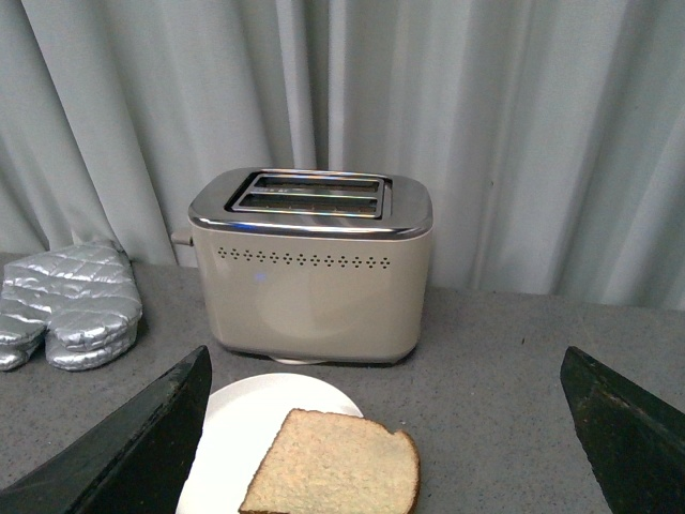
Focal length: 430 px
Prompt: Homework: in the wrist camera image, how far above or below the gripper axis is the bread (cm)? Round it. Tell me briefly.
Response: Should be 26 centimeters down.

Prompt: Homework: in the wrist camera image, how far above or below the gripper axis is the plate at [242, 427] (cm)? Round it. Tell me briefly.
Response: Should be 28 centimeters down.

Prompt: How far must you still advance to be level with the toaster (cm)? Round it. Tell me briefly.
Response: 28 centimeters.

